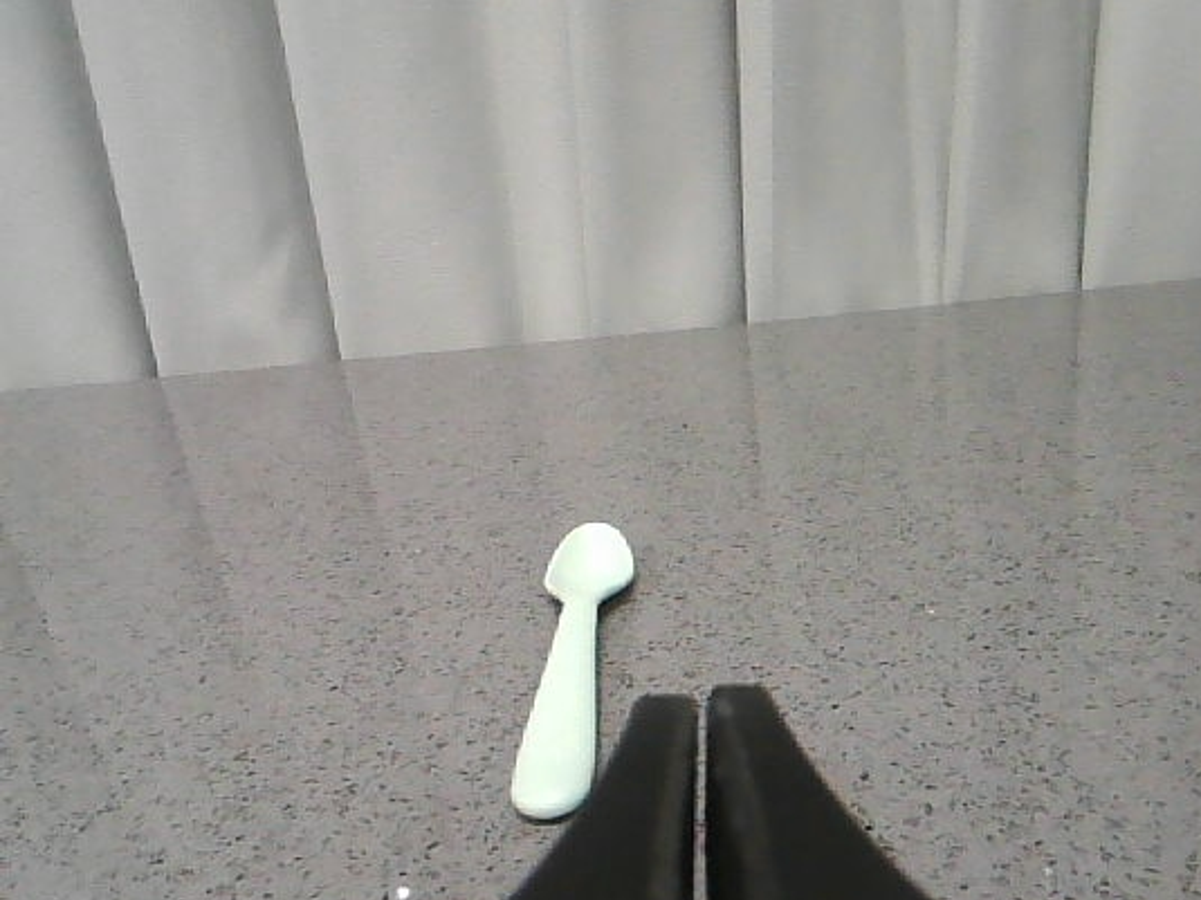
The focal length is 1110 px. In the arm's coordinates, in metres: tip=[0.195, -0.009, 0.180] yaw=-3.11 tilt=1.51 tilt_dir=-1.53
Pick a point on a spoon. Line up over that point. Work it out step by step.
Spoon: pixel (591, 566)
Spot straight below the gripper: below the picture
Error right in the picture: about -0.041 m
Error up in the picture: about 0.257 m
Picture right, in the arm's axes = (cos(yaw), sin(yaw)) = (cos(-3.11), sin(-3.11)) = (-1.000, -0.032)
Picture up, in the arm's axes = (-sin(yaw), cos(yaw)) = (0.032, -1.000)
Move = error right * picture right + error up * picture up = -0.041 * (-1.000, -0.032) + 0.257 * (0.032, -1.000) = (0.049, -0.256) m
New position = tip + move = (0.195, -0.009) + (0.049, -0.256) = (0.244, -0.265) m
Distance to move = sqrt(0.049^2 + (-0.256)^2) = 0.261 m
Already lined up (within 0.02 m)? 0.261 >= 0.02, so no
